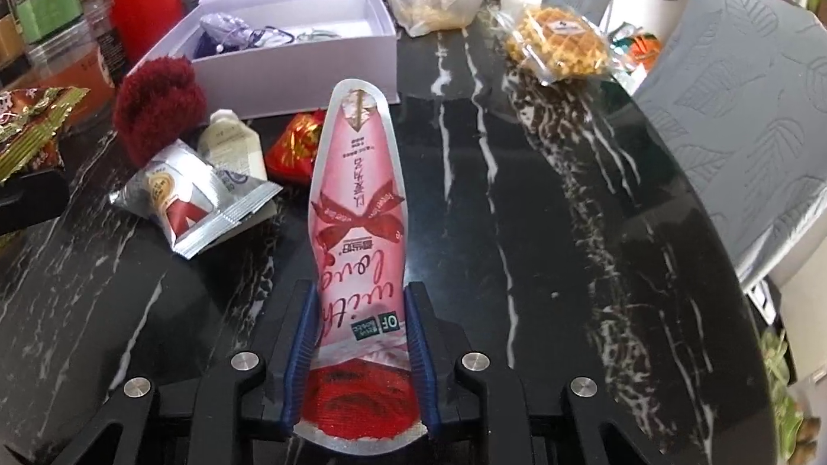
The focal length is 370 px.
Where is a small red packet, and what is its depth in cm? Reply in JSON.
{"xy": [297, 147], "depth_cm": 20.7}
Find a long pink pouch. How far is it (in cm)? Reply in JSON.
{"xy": [362, 206], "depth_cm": 13.7}
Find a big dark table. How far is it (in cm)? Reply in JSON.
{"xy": [575, 206], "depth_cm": 19.6}
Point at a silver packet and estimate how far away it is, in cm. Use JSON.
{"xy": [191, 200], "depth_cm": 15.5}
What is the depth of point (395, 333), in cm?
10.8
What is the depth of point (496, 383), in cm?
6.9
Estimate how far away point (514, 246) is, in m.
0.180
